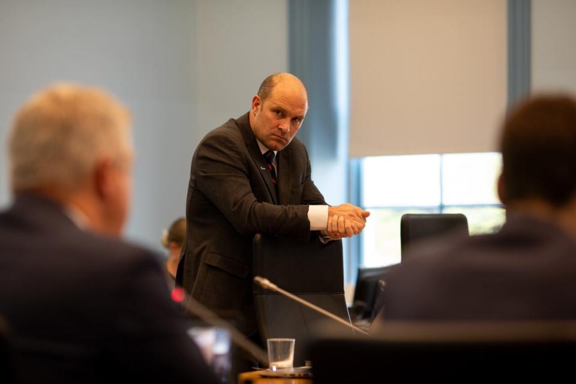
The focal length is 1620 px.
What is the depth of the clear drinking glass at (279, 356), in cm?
449.6
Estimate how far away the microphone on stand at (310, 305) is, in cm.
437.5
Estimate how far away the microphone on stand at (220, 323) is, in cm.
329.1
